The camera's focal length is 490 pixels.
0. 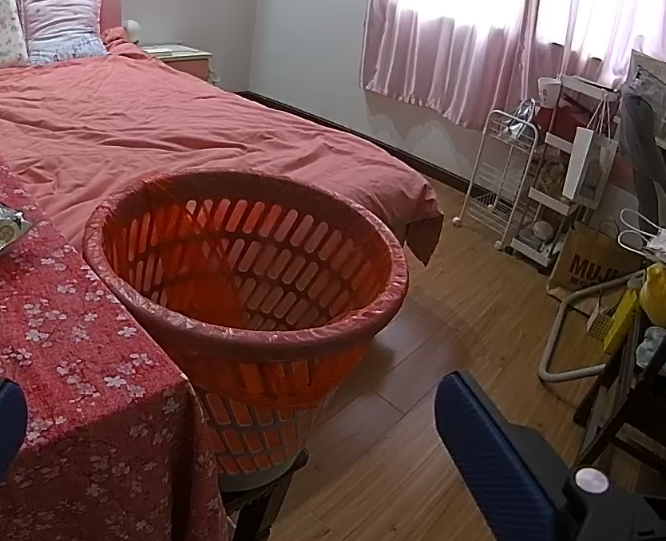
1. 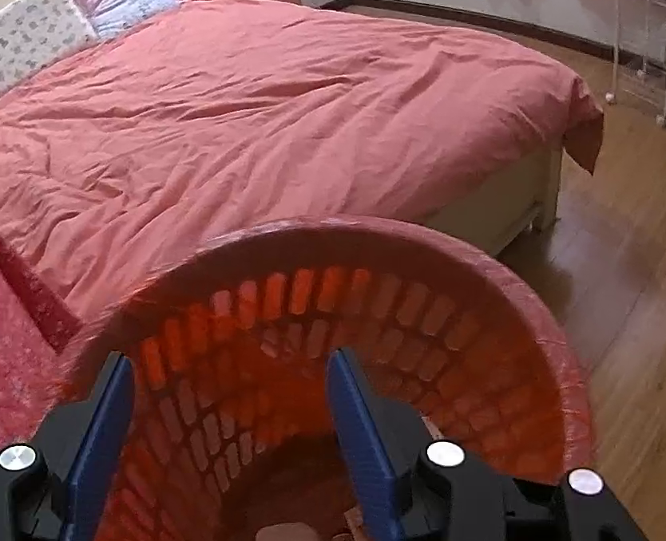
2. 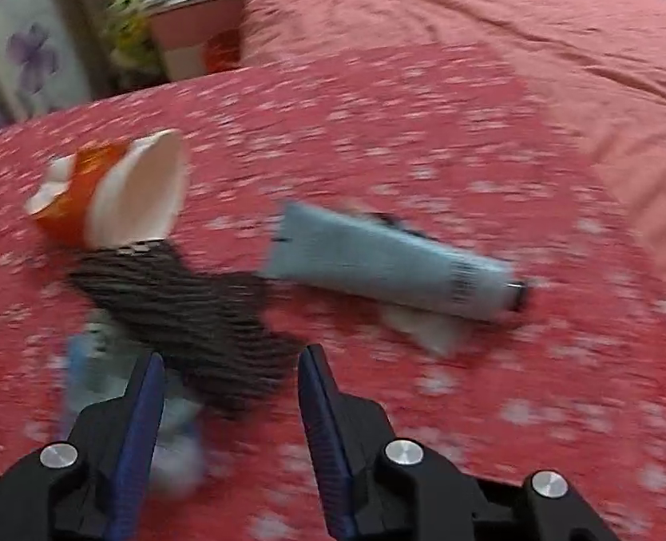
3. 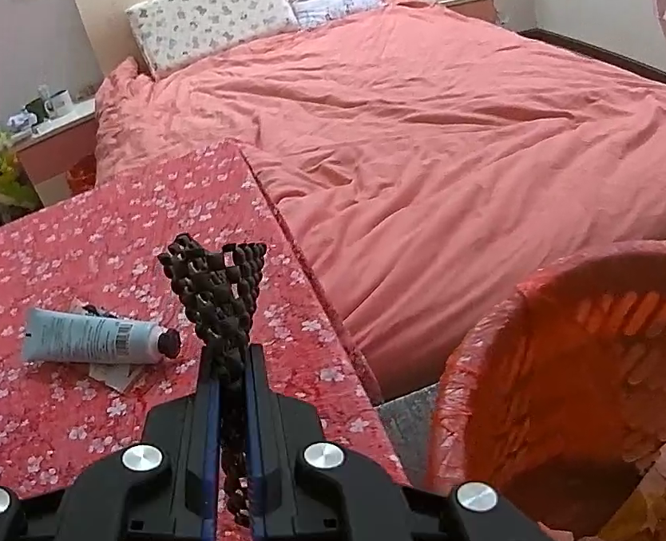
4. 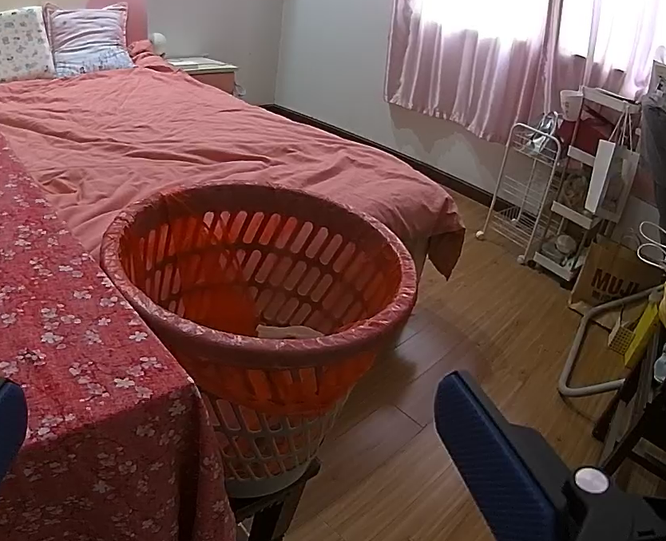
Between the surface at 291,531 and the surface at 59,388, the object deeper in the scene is the surface at 291,531.
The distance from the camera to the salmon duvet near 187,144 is 1.319 m.
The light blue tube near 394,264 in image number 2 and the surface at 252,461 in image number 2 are 0.094 m apart.
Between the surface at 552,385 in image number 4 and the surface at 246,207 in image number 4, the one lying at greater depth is the surface at 552,385 in image number 4.
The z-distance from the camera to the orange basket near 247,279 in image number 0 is 0.558 m.
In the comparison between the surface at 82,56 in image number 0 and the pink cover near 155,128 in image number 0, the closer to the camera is the pink cover near 155,128 in image number 0.
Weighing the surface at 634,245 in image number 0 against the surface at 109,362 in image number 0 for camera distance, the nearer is the surface at 109,362 in image number 0.
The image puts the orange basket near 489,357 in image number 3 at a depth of 0.250 m.
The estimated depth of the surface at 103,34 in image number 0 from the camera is 2.104 m.
